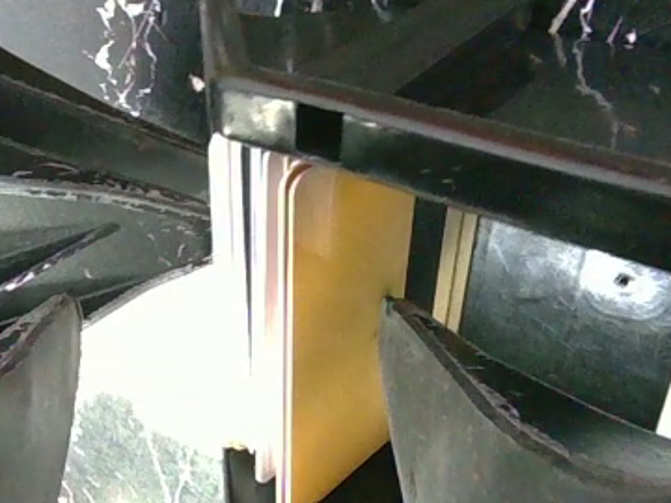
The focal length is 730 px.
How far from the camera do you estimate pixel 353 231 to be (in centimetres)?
14.0

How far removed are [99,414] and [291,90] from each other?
0.27m

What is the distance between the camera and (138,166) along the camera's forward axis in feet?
0.64

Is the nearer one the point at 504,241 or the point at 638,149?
the point at 638,149

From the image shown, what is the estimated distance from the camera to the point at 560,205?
0.08 meters

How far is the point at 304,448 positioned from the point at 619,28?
4.10 inches

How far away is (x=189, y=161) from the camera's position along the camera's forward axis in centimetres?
20.0

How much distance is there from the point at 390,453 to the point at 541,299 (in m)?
0.05

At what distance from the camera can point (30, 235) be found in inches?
6.42

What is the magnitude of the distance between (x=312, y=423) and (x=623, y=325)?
0.07m

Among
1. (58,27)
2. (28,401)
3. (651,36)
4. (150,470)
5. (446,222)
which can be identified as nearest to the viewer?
(28,401)

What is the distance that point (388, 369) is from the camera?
0.467 feet

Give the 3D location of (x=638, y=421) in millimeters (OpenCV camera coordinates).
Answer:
(68, 39, 178)

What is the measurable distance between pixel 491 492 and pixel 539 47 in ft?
0.28

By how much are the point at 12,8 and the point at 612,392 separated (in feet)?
0.68

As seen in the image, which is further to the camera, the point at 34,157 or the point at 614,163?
the point at 34,157

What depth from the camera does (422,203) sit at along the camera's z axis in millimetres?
159

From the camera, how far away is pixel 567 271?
0.562ft

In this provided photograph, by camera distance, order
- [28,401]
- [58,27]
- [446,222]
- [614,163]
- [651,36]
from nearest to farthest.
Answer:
[614,163] → [28,401] → [651,36] → [446,222] → [58,27]

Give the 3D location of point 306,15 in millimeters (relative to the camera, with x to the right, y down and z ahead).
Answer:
(-6, -45, 139)

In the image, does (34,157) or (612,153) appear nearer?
(612,153)

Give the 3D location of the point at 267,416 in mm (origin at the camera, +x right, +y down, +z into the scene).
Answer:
(-14, 34, 153)

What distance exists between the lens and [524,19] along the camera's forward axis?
13.7 centimetres
